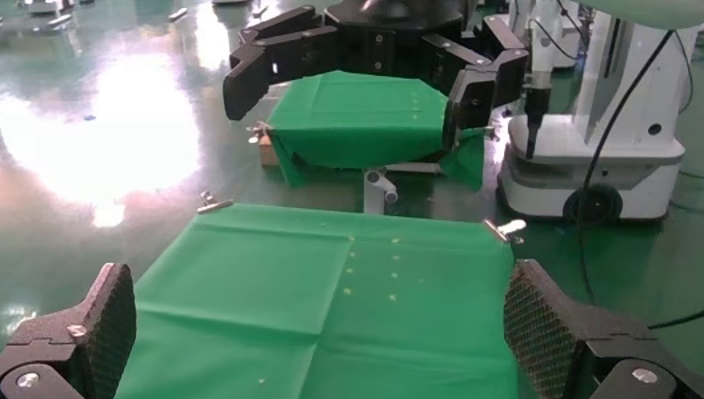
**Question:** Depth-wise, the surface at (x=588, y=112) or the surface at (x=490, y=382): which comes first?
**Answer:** The surface at (x=490, y=382)

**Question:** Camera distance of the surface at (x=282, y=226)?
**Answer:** 3.6ft

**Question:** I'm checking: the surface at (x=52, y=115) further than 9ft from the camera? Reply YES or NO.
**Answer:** YES

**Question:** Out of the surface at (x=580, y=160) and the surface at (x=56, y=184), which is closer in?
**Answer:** The surface at (x=580, y=160)

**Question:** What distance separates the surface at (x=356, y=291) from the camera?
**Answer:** 3.0ft

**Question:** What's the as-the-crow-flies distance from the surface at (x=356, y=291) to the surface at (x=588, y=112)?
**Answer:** 5.4ft

